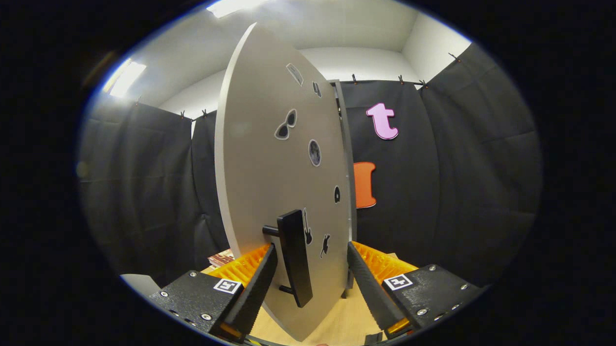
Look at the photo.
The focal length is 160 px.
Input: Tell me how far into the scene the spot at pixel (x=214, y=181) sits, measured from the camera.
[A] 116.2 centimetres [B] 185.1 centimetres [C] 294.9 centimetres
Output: [A] 116.2 centimetres
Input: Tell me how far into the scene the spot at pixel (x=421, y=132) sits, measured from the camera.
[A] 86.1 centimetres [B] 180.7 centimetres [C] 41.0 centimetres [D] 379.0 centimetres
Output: [A] 86.1 centimetres
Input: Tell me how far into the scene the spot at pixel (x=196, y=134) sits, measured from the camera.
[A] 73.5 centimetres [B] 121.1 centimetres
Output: [B] 121.1 centimetres
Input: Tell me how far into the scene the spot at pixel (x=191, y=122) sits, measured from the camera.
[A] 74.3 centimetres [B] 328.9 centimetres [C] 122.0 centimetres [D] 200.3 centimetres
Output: [C] 122.0 centimetres
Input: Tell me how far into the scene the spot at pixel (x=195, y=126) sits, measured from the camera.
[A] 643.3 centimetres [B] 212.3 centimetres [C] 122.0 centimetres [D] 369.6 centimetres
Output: [C] 122.0 centimetres
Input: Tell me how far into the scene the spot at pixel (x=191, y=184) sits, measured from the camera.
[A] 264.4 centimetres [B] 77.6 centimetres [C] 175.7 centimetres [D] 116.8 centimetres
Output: [D] 116.8 centimetres
